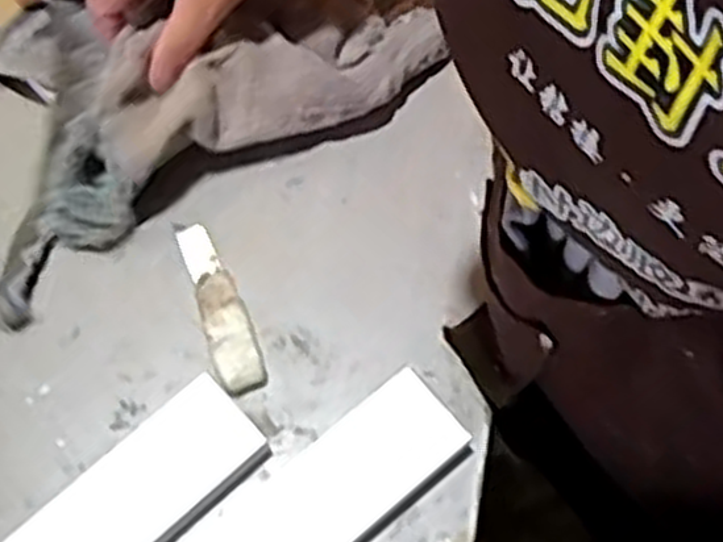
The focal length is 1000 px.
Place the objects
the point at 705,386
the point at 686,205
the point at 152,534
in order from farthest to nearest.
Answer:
the point at 152,534, the point at 705,386, the point at 686,205

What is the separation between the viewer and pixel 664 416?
0.449 metres

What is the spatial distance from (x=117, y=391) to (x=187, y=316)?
0.054 m

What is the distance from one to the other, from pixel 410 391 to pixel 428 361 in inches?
1.09

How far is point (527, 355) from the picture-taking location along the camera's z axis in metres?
0.464

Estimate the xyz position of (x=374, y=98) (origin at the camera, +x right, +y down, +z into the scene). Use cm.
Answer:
(0.8, -10.1, 57.5)

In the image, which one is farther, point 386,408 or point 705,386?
point 386,408

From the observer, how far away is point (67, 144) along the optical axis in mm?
556

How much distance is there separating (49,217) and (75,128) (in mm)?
52

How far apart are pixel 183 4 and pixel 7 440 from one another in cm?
24.5

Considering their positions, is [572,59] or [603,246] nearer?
[572,59]

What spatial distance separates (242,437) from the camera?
499mm

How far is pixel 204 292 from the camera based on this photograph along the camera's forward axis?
0.545 m

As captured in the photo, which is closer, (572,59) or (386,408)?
(572,59)

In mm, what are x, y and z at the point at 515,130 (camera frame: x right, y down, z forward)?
(48, -44, 307)

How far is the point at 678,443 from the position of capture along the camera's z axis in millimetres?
453

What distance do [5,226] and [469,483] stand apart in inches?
11.58

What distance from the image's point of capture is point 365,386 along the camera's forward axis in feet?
1.729

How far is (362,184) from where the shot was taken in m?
0.577

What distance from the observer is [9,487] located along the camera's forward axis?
19.88 inches

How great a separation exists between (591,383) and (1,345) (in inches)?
12.13

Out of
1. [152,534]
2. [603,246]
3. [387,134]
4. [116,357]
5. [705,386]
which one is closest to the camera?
[603,246]

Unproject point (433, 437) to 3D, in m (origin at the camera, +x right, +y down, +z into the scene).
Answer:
(0.036, 0.082, 0.497)
